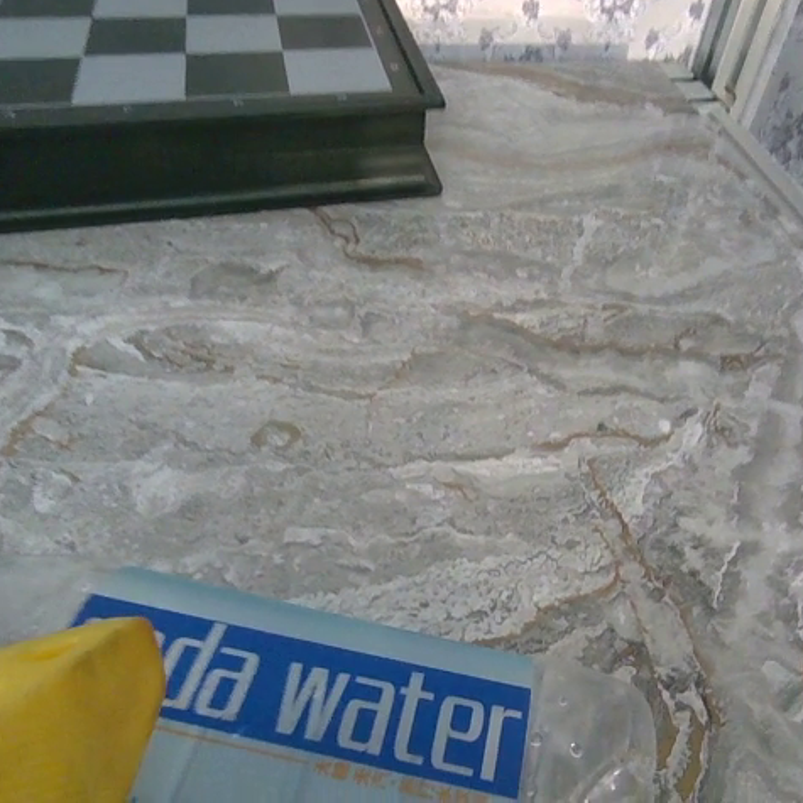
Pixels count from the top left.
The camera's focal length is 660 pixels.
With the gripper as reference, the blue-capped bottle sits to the left.
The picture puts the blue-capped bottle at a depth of 4 in.
